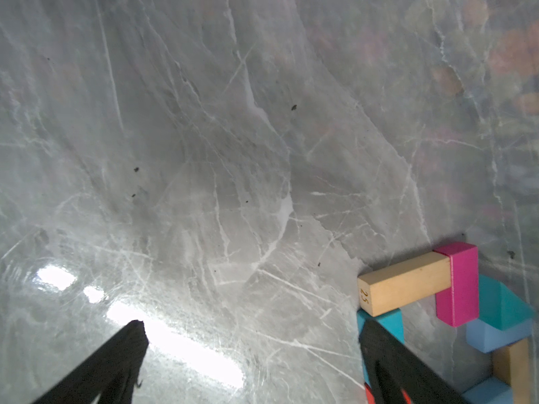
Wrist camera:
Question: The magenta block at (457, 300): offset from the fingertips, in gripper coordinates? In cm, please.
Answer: right 16.3, down 6.3 and forward 6.9

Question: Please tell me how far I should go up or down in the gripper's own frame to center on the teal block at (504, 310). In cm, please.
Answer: down 6.4

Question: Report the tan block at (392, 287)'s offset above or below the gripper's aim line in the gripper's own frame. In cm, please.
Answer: down 4.1

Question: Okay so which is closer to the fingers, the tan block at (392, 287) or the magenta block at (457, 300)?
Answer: tan block

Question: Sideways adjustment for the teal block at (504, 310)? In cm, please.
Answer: right 19.4

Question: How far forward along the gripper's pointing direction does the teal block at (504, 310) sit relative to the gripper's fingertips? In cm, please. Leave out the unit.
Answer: 6.1

